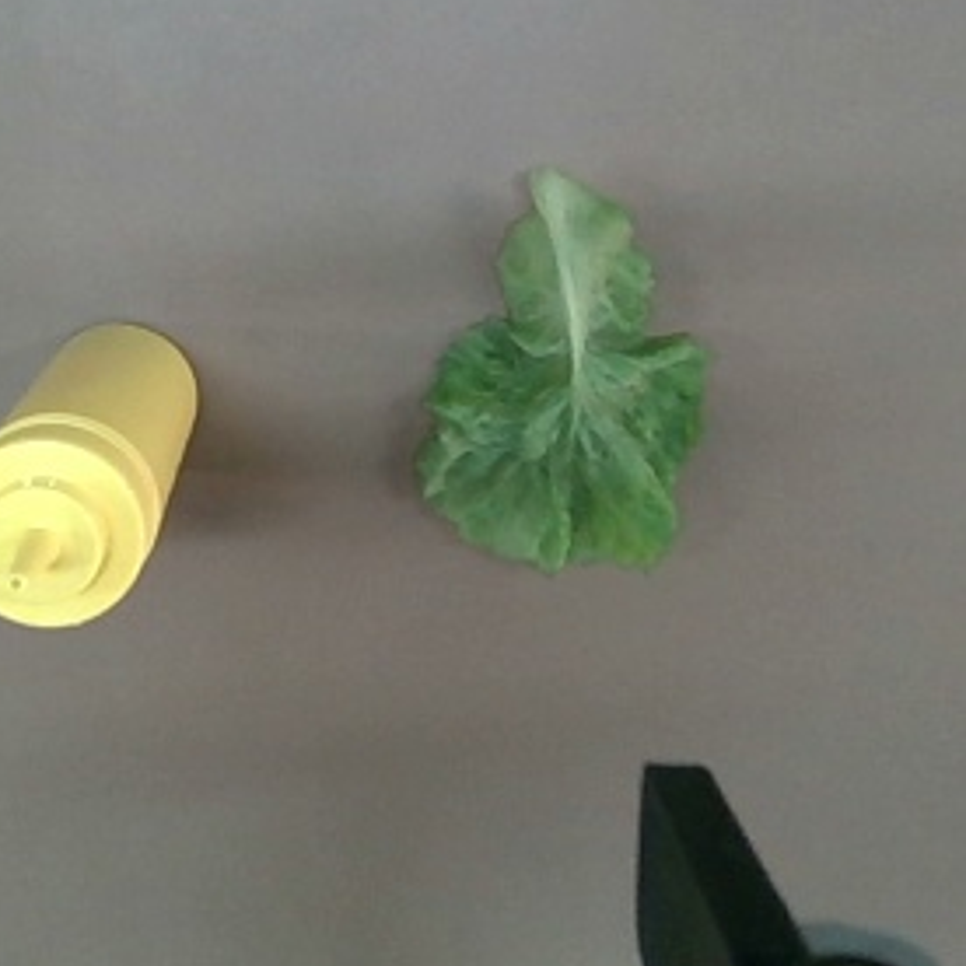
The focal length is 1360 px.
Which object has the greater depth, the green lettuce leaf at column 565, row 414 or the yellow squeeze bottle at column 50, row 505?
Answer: green lettuce leaf
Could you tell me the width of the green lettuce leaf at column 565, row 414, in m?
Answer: 0.108
